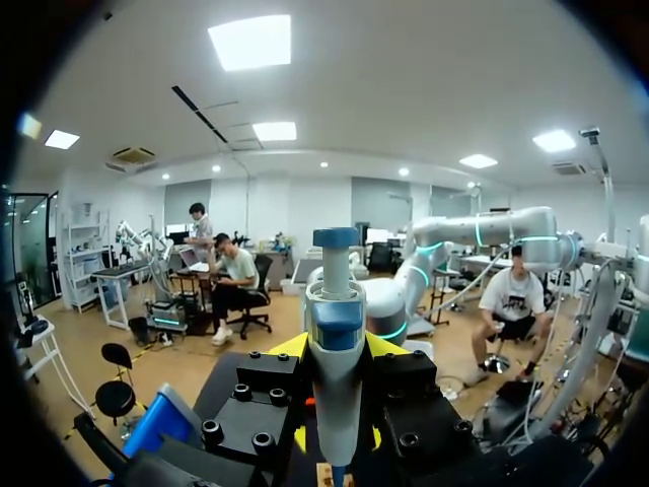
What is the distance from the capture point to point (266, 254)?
3805mm

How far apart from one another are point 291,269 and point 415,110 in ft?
11.659

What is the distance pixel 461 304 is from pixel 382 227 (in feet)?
9.505

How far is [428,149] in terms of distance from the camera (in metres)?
3.259

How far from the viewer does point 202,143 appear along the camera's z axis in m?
2.697

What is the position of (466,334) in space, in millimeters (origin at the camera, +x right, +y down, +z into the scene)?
(1652, 1008, 2189)

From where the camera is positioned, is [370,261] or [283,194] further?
[283,194]

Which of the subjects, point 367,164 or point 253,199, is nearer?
point 367,164

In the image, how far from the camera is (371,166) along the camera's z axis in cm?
435.3

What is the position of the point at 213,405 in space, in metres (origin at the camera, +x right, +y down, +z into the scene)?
(-0.330, 0.413, 0.408)

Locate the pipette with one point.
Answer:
(335, 305)

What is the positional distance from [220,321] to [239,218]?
11.900ft

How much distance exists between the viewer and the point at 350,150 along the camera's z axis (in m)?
3.653

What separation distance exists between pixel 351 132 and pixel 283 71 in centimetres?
167.8

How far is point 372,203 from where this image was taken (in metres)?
5.336

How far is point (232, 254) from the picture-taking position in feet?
7.011

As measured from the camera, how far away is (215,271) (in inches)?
85.31

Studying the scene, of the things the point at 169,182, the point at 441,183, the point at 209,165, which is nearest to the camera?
the point at 209,165
